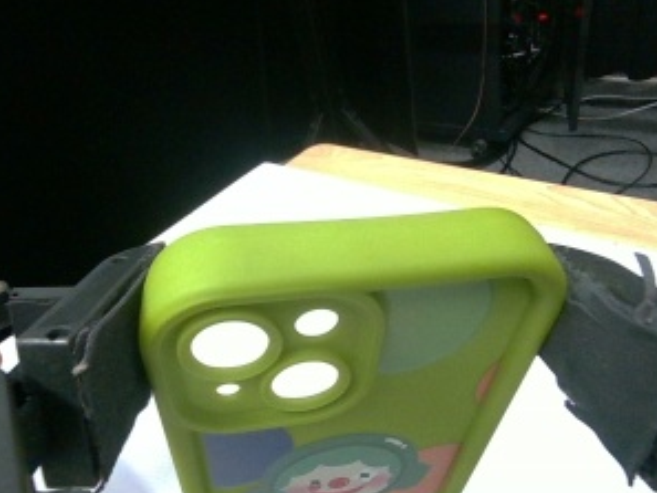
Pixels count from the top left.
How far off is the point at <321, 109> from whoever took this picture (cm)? Approximately 155.2 centimeters.
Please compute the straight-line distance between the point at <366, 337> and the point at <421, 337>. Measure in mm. Just about 11 millimeters.
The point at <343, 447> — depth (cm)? Roughly 10.0 centimeters from the viewpoint.
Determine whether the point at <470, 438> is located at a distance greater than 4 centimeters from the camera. Yes.
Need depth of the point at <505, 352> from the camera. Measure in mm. Depth: 90 millimeters.
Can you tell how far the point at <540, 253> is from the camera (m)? Its depth is about 0.077 meters.
